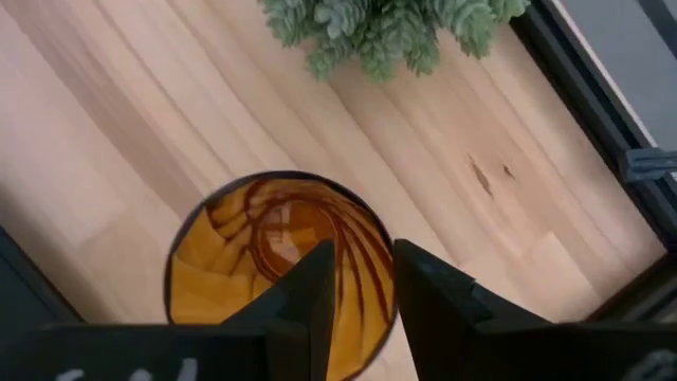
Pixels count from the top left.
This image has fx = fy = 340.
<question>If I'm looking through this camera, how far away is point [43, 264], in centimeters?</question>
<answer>Approximately 24.1 cm</answer>
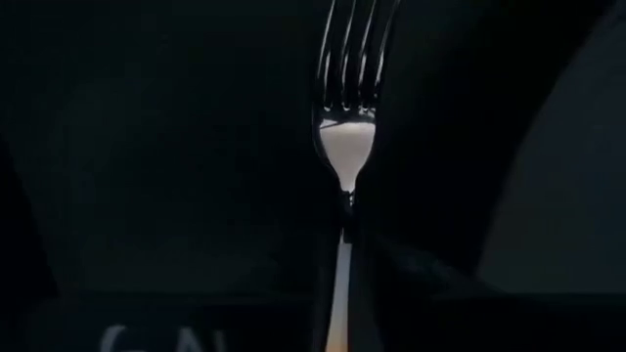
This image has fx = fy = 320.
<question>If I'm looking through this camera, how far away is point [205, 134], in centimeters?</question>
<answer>Approximately 9.5 cm</answer>
